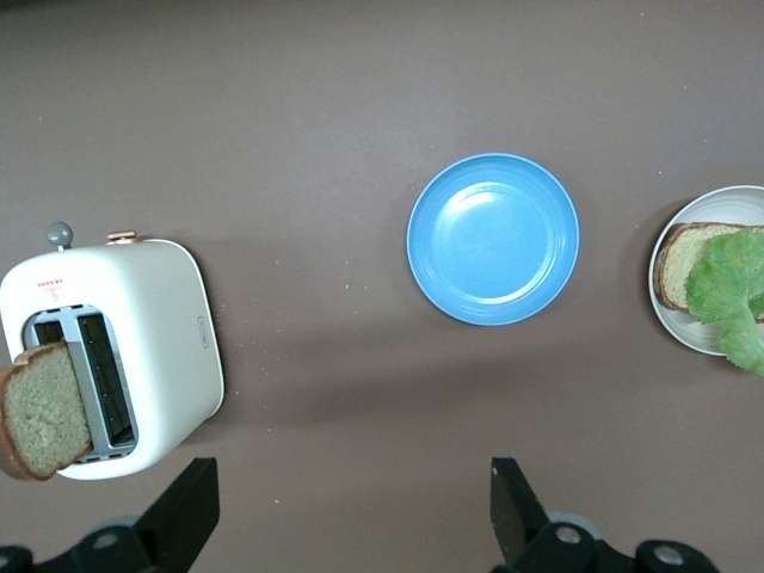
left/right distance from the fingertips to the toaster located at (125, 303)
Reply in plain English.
Laterally, the toaster lies away from the gripper tips by 22.5 cm left.

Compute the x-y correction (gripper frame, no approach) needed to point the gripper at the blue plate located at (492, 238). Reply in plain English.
The alignment correction needed for the blue plate located at (492, 238) in gripper coordinates is 13.5 cm right and 9.1 cm up.

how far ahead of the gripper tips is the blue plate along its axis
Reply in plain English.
Counting only the direction the gripper points, the blue plate is ahead of the jaw tips by 39.3 cm.

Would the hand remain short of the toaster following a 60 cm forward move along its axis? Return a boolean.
False

